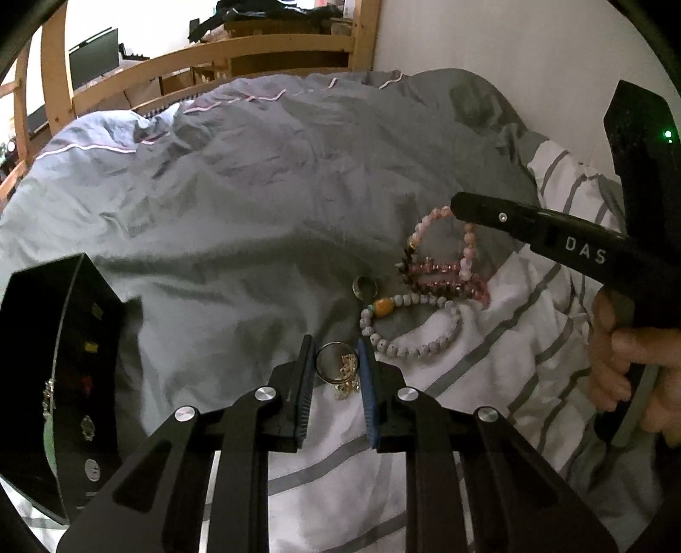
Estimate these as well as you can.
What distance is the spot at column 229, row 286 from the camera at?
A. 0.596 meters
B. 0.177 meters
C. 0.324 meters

B

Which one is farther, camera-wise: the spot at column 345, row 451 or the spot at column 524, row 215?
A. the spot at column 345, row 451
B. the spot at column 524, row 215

A

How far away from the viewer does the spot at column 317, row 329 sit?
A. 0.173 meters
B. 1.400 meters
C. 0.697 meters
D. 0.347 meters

A

